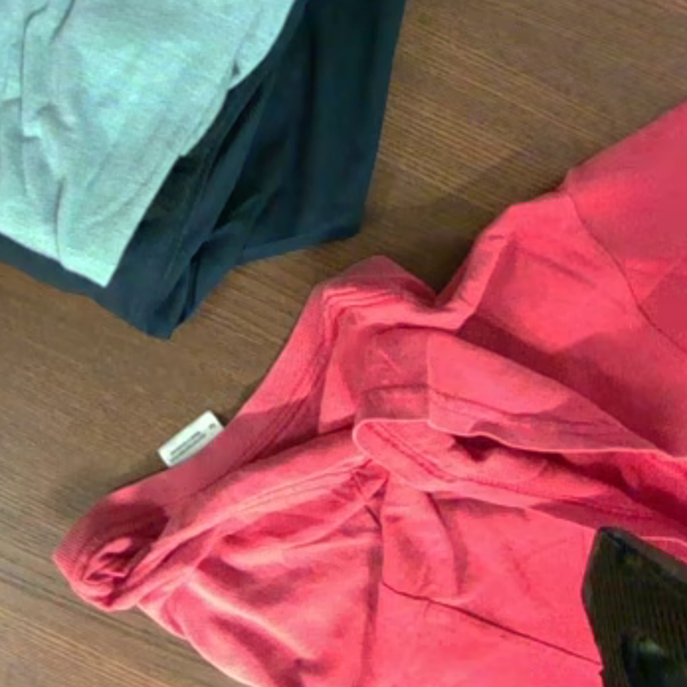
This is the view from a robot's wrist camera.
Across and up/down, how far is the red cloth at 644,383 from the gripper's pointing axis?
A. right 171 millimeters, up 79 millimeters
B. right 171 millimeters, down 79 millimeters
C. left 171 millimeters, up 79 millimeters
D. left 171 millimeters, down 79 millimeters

B. right 171 millimeters, down 79 millimeters

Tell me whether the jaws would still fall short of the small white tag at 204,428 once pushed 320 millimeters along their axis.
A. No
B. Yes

A. No

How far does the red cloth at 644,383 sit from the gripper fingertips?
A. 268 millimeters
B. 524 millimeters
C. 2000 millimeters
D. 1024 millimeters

A. 268 millimeters

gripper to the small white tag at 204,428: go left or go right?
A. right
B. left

B. left

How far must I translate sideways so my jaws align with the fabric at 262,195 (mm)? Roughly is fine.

Left 8 millimeters.

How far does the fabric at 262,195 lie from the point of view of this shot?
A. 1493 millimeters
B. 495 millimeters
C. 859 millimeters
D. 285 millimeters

D. 285 millimeters

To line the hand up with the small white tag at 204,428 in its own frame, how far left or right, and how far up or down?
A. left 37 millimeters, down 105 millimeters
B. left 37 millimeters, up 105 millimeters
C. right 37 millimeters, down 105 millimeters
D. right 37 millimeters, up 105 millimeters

A. left 37 millimeters, down 105 millimeters

